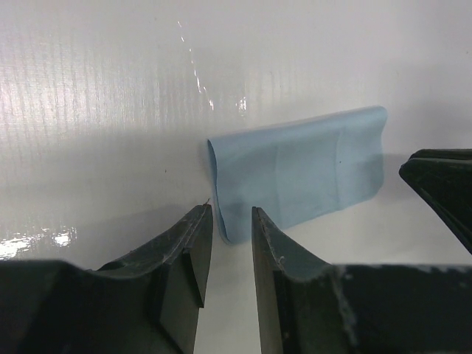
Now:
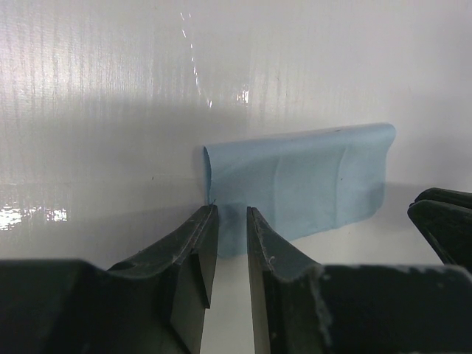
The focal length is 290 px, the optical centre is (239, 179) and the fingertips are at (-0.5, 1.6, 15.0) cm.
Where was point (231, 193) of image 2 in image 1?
[236, 181]
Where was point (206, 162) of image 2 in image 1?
[210, 154]
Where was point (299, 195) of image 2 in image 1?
[300, 179]
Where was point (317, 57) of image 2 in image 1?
[305, 50]
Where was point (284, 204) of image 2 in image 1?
[287, 189]
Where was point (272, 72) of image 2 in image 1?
[265, 67]
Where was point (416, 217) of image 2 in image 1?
[407, 175]
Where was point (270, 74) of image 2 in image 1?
[263, 68]
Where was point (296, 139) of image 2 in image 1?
[293, 126]
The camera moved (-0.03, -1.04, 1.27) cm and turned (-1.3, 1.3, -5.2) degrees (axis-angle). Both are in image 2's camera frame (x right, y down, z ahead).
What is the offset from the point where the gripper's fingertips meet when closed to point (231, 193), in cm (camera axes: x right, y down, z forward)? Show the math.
Match in image 1: (236, 181)
Lens distortion: small
With the camera's turn undone = (236, 181) rotated by (1.3, -1.3, 5.2) degrees = (230, 174)
Disparity in y = 174 - 193 = -19 px
Pixels from centre = 174 - 179 = -5 px
Depth = (focal length * move down - pixels from centre * move ahead) / disparity = (290 * (-1.04) - (-5) * 1.27) / (-19) = (-301.6 - (-6.35)) / (-19) = -295.25 / (-19) = 15.5 cm
Right of the camera = (x - centre x) * depth / focal length = (231 - 239) * 15.5 / 290 = -0.4 cm
Down from the camera = (y - centre y) * depth / focal length = (193 - 179) * 15.5 / 290 = 0.7 cm
From the fingertips = (right, down, depth) - fingertips = (-0.4, 0.7, 15.5) - (-0.5, 1.6, 15.0) = (0.1, -0.9, 0.5) cm
Between the fingers? maybe
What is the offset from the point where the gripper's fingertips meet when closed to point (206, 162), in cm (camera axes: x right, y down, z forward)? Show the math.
Match in image 1: (210, 154)
Lens distortion: small
With the camera's turn undone = (210, 154) rotated by (1.3, -1.3, 5.2) degrees = (206, 144)
Disparity in y = 144 - 162 = -18 px
Pixels from centre = 144 - 179 = -35 px
Depth = (focal length * move down - pixels from centre * move ahead) / disparity = (290 * (-1.04) - (-35) * 1.27) / (-18) = (-301.6 - (-44.45)) / (-18) = -257.15 / (-18) = 14.3 cm
Right of the camera = (x - centre x) * depth / focal length = (206 - 239) * 14.3 / 290 = -1.6 cm
Down from the camera = (y - centre y) * depth / focal length = (162 - 179) * 14.3 / 290 = -0.8 cm
From the fingertips = (right, down, depth) - fingertips = (-1.6, -0.8, 14.3) - (-0.5, 1.6, 15.0) = (-1.1, -2.4, -0.7) cm
Between the fingers? no
